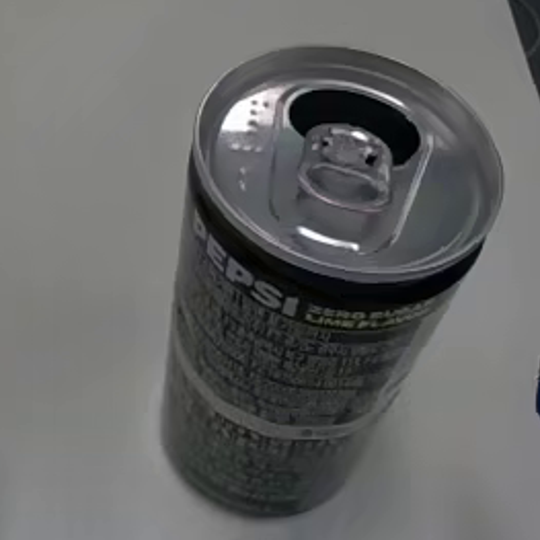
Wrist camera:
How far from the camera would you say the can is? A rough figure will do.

approximately 126 mm

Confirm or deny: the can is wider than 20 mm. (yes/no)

yes

